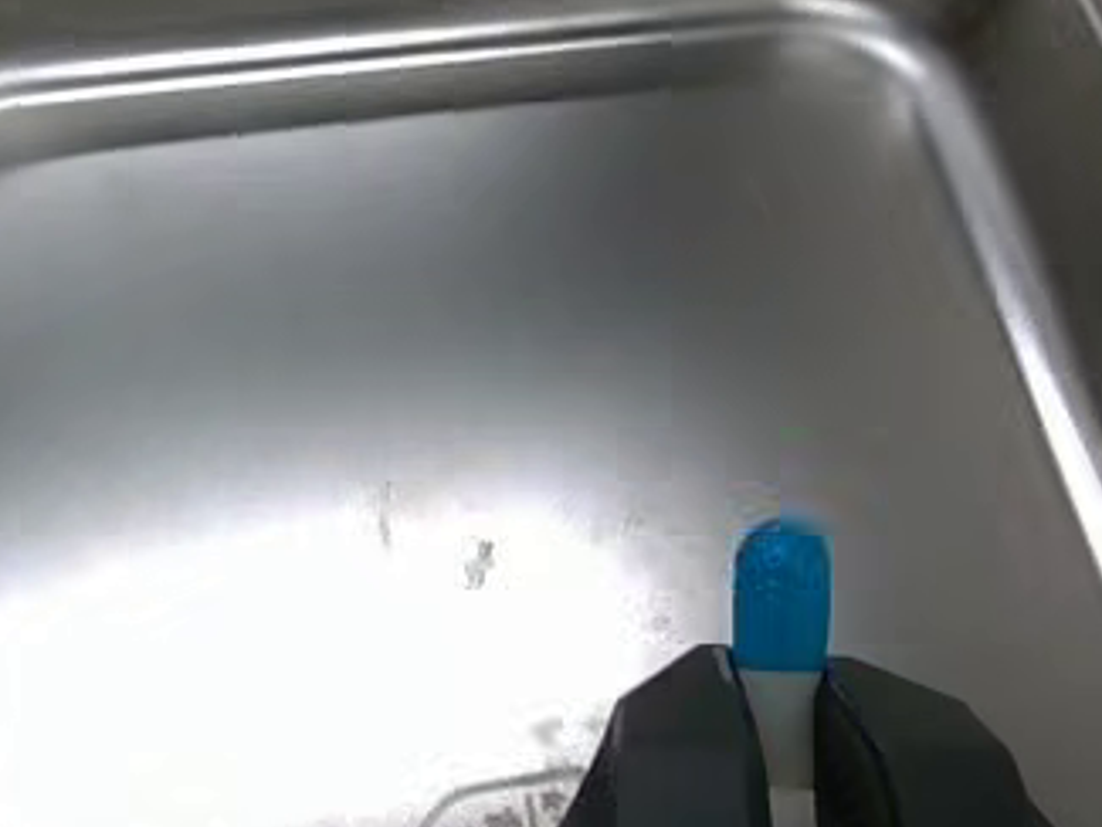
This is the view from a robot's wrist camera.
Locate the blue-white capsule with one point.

(774, 594)

